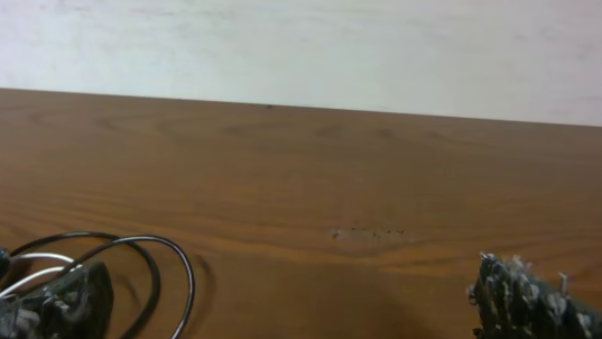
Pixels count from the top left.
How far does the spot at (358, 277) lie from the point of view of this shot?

around 0.308 metres

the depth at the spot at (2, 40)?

around 0.580 metres

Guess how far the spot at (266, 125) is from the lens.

around 0.542 metres

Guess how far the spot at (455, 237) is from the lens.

around 0.358 metres

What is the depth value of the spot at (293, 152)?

around 0.481 metres

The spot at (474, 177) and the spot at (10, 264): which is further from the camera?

the spot at (474, 177)

